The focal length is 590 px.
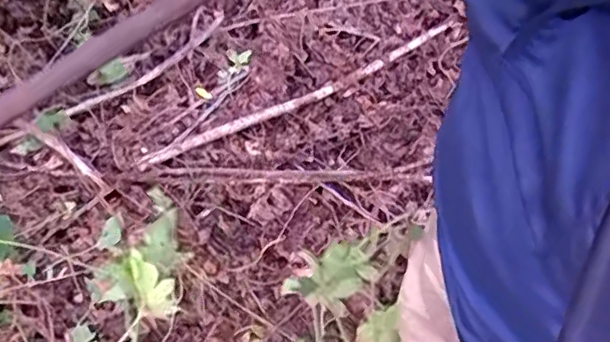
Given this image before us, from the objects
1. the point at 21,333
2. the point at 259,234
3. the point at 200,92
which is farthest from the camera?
the point at 200,92

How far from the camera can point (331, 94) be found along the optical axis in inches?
63.19

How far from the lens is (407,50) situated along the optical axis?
5.451 feet

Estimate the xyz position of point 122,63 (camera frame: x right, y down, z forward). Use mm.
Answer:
(-459, -270, 1483)

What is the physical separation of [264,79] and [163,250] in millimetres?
1103

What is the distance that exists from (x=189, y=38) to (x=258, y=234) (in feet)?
1.911

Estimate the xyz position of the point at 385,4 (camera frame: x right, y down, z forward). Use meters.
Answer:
(0.236, -0.489, 1.725)

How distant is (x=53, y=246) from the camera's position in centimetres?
127.7

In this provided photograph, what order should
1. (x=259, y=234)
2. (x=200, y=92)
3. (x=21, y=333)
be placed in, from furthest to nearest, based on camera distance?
(x=200, y=92) > (x=259, y=234) > (x=21, y=333)

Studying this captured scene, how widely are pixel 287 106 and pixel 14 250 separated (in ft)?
2.414

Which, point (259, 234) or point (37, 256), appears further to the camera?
point (259, 234)

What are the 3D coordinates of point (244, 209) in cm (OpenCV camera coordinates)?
(-14.3, 9.2, 140.7)

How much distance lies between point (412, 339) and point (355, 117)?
2.559 feet

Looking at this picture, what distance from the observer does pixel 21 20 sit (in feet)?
5.495

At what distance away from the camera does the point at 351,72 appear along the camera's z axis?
64.52 inches

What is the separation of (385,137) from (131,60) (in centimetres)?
67.9

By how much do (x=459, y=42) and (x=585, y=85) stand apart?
4.735 feet

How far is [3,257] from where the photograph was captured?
1.198 meters

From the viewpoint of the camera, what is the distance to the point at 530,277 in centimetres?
33.2

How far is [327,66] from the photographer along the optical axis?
1.654m

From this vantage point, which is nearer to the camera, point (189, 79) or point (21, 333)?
point (21, 333)

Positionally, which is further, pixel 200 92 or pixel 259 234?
pixel 200 92

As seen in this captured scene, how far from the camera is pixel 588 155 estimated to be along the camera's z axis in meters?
0.252
